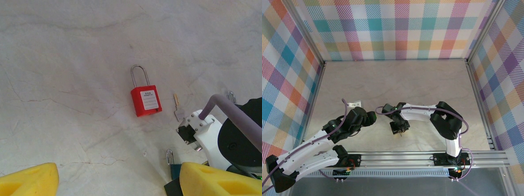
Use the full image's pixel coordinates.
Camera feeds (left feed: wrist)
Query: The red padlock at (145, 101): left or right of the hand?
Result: right
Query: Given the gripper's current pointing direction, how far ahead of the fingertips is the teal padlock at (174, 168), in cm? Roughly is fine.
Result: 14 centimeters
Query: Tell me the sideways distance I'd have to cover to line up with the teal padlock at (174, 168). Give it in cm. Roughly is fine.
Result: 9 centimeters right
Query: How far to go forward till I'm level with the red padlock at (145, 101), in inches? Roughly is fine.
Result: 7 inches
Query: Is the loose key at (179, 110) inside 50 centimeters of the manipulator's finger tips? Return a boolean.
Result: true
